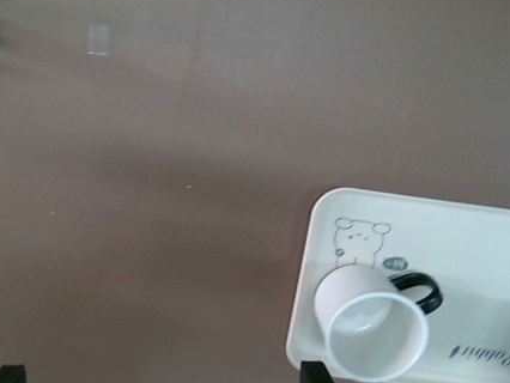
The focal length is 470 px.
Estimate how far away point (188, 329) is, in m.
0.532
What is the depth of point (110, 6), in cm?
45.7
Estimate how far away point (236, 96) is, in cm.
47.2
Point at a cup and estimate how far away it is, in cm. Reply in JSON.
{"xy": [374, 327], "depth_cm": 51.5}
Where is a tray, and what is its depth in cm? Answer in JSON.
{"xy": [501, 263], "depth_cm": 49.6}
